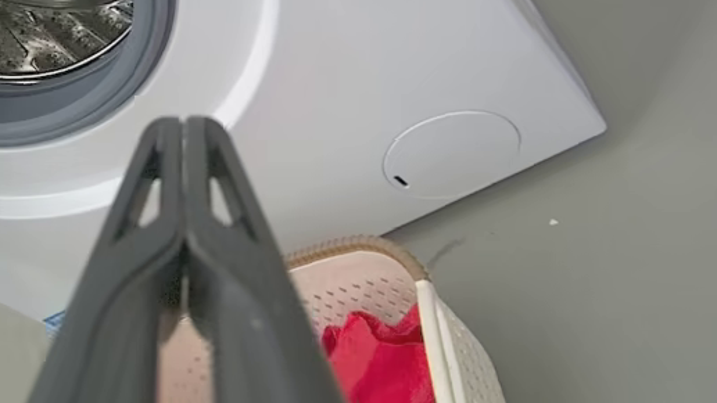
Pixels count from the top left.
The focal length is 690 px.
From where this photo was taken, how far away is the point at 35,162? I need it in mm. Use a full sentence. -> The range from the camera to the point at 35,162 is 586 millimetres.
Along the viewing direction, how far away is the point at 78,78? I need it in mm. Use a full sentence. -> In this image, the depth of the point at 78,78 is roughly 574 millimetres.
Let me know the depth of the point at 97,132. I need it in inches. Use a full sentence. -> The point at 97,132 sits 22.4 inches from the camera.
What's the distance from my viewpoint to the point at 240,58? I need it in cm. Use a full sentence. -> From the lens, the point at 240,58 is about 52.5 centimetres away.
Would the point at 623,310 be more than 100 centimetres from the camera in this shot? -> no
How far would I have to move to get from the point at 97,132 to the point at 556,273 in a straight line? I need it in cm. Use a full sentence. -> The point at 97,132 and the point at 556,273 are 40.8 centimetres apart.
